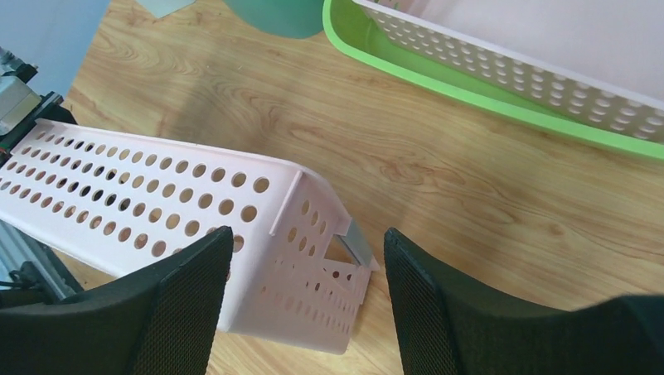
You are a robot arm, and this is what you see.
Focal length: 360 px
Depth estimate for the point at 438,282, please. 8.8 cm
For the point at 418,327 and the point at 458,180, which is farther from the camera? the point at 458,180
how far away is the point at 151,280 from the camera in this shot 8.7 cm
